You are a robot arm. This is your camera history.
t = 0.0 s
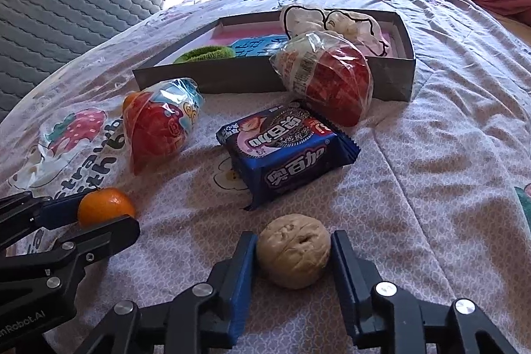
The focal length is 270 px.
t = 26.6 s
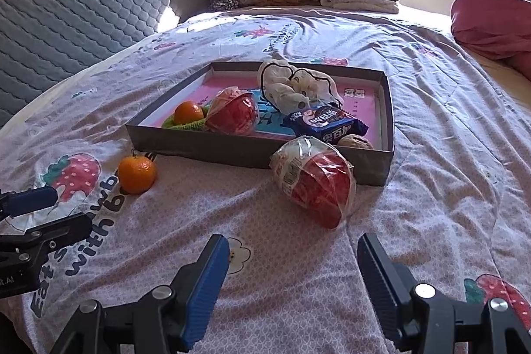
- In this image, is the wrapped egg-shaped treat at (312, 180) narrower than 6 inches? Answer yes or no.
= Yes.
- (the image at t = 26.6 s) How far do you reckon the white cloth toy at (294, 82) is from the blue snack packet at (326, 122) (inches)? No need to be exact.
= 4
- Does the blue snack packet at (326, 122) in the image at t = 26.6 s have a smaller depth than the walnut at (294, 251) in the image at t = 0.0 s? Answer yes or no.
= No.
